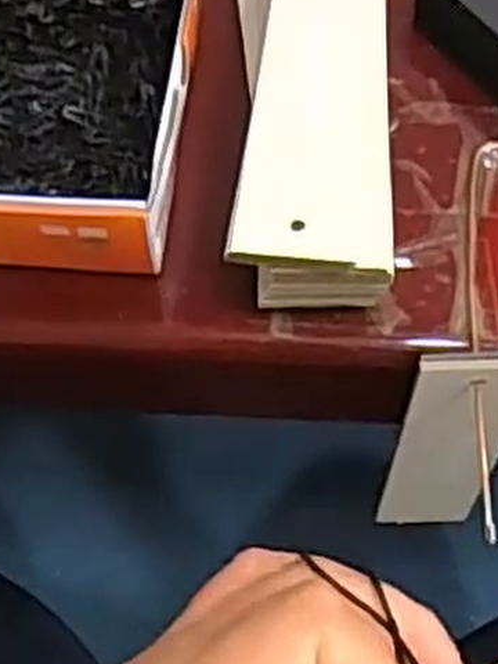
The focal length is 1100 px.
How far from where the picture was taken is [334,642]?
217mm

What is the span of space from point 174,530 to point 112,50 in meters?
0.766

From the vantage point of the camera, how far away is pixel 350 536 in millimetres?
1009

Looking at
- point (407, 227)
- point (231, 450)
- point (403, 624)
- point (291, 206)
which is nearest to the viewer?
point (403, 624)

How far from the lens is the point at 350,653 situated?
0.218 metres

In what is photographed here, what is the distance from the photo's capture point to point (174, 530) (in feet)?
3.436

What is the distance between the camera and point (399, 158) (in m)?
0.328

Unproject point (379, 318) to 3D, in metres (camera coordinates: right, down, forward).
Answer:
(0.036, -0.004, 0.304)

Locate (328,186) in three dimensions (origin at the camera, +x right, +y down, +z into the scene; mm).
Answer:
(21, -39, 291)

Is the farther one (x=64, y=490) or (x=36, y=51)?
(x=64, y=490)

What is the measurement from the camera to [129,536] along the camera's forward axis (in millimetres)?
1054

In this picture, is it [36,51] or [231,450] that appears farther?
[231,450]

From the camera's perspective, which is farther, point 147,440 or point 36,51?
point 147,440

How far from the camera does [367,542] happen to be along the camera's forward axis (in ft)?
3.305

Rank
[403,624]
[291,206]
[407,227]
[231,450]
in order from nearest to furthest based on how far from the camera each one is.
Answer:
[403,624], [291,206], [407,227], [231,450]

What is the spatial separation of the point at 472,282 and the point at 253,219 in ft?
0.223

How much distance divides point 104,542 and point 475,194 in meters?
0.797

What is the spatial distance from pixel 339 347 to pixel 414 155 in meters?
0.067

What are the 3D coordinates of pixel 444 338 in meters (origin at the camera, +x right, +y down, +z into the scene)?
(0.053, 0.002, 0.301)

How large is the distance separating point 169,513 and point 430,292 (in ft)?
2.535

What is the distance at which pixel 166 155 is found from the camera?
11.69 inches

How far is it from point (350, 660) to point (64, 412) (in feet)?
2.776

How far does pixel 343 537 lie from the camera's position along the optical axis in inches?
39.85
